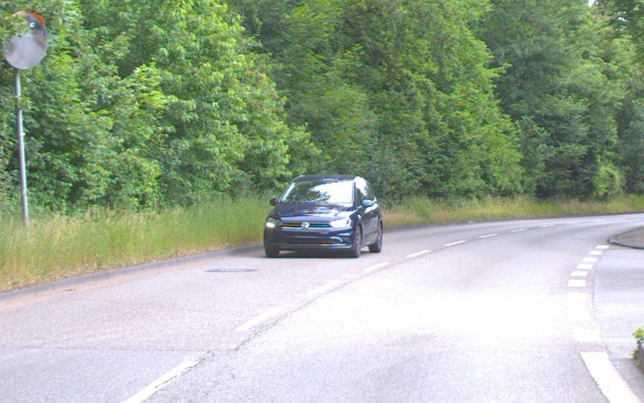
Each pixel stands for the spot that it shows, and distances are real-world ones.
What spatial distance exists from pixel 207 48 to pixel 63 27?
362 inches

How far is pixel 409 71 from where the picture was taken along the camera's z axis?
6829 centimetres

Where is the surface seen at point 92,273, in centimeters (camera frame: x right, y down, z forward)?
(-317, 99, 2783)

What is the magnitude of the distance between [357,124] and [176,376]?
124ft

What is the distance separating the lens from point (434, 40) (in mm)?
67451

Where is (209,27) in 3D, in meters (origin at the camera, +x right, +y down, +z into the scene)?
(-2.19, -3.35, 39.18)

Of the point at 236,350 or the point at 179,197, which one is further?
the point at 179,197

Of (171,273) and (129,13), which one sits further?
(129,13)

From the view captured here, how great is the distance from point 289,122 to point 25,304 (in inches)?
852

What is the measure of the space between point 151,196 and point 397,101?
93.5 feet

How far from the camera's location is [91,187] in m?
31.5

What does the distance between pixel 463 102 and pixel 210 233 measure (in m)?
35.6

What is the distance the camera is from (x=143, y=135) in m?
34.2

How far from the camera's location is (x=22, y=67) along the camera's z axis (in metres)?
28.0

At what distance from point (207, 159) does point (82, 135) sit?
680 centimetres

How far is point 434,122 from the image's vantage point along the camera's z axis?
6705cm

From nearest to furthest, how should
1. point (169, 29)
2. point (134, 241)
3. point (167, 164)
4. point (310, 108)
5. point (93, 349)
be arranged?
point (93, 349), point (134, 241), point (167, 164), point (169, 29), point (310, 108)

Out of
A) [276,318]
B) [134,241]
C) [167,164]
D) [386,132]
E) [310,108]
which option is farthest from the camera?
[386,132]

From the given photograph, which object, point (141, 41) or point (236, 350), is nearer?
point (236, 350)

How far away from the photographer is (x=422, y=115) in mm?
63812

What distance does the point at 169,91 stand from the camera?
121 feet

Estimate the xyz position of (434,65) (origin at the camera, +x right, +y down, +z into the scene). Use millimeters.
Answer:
(3787, -4560, 67651)

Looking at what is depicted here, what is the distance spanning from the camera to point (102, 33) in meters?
34.9
